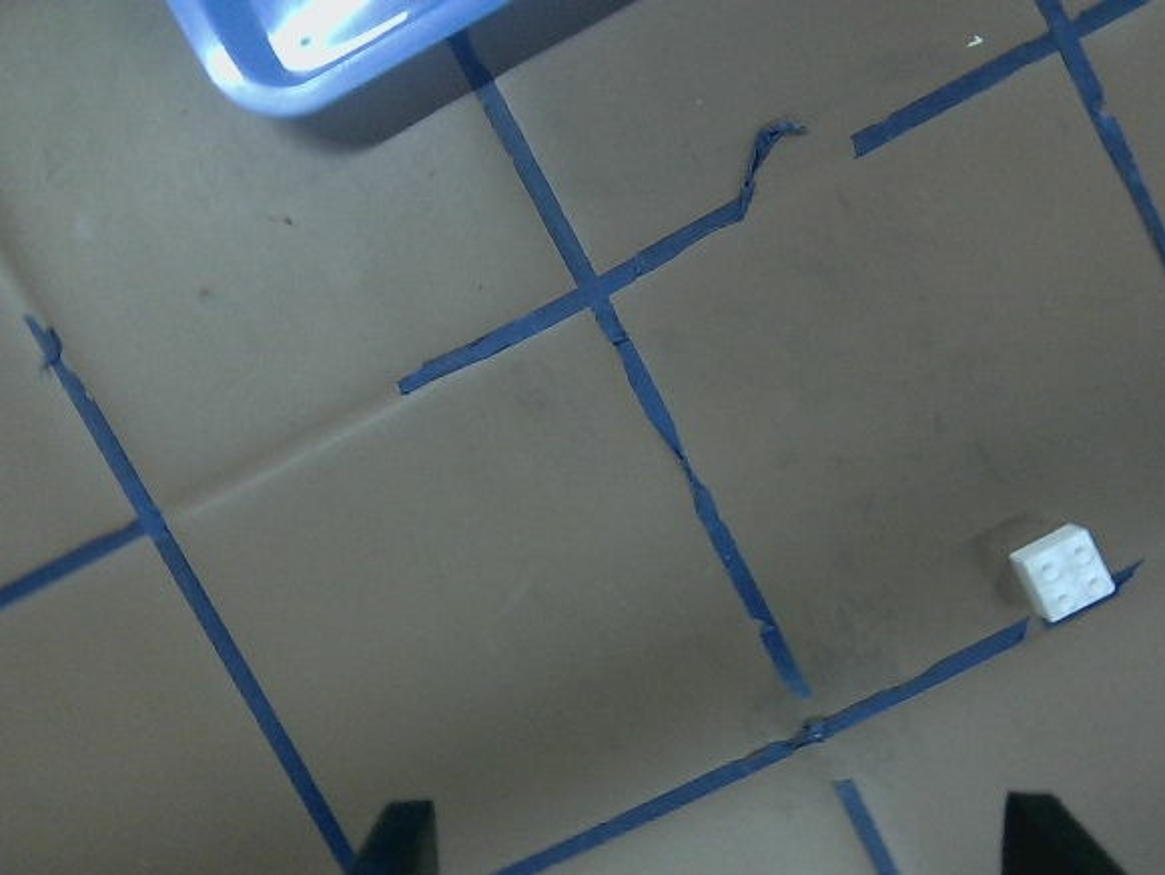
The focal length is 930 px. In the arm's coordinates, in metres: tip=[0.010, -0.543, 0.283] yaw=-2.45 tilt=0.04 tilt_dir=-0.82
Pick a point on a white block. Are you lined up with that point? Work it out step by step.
White block: at (1063, 570)
Going straight down, the gripper lands at: (674, 561)
Error right in the image ≈ 0.176 m
Error up in the image ≈ -0.004 m
Image right, in the arm's axes = (cos(yaw), sin(yaw)) = (cos(-2.45), sin(-2.45)) = (-0.770, -0.638)
Image up, in the arm's axes = (-sin(yaw), cos(yaw)) = (0.638, -0.770)
Move = error right × image right + error up × image up = 0.176 × (-0.770, -0.638) + (-0.004) × (0.638, -0.770) = (-0.138, -0.109) m
Target = tip + move = (0.010, -0.543) + (-0.138, -0.109) = (-0.128, -0.652) m
Distance to move = √((-0.138)² + (-0.109)²) = 0.176 m
Lined up (within 0.02 m)? 0.176 ≥ 0.02, so no
